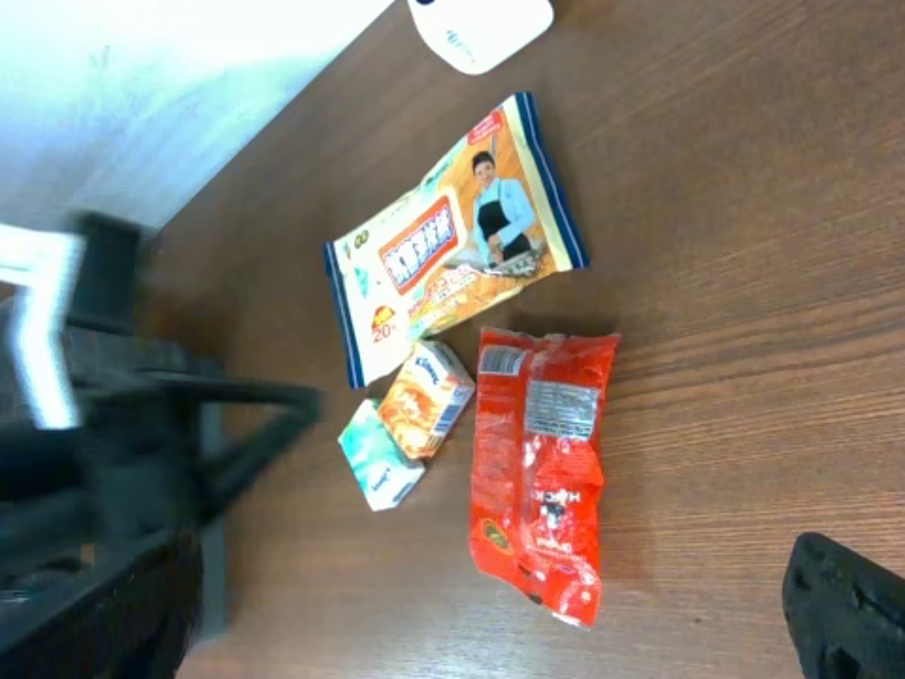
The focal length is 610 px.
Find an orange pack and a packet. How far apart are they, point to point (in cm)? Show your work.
Orange pack: at (543, 376), depth ≈ 36.7 cm
Packet: at (477, 234), depth ≈ 41.8 cm
Gap across the image ≈ 10.2 cm
Depth gap = 41.8 - 36.7 = 5.1 cm
Total distance = sqrt(gap across the image^2 + depth gap^2) = sqrt(10.2^2 + 5.1^2) = 11.4 cm
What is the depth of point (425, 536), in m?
0.472
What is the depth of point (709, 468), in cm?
33.1
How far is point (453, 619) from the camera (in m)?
0.444
